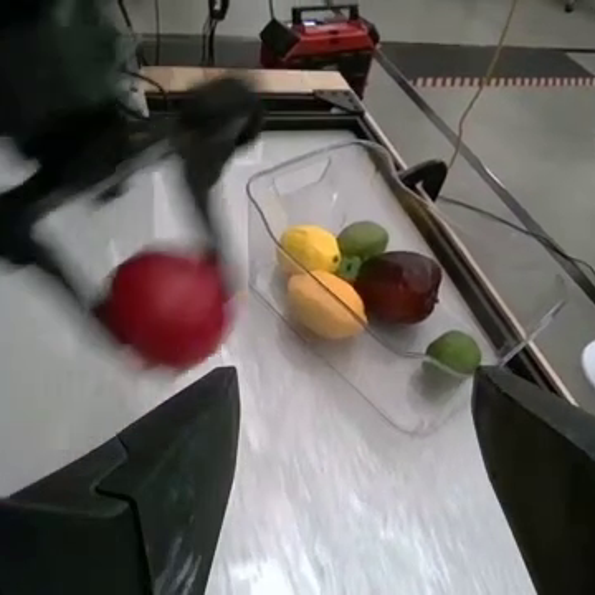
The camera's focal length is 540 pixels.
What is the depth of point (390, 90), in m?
2.972
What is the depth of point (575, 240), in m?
2.296
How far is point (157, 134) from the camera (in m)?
0.263
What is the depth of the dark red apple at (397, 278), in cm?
51.0
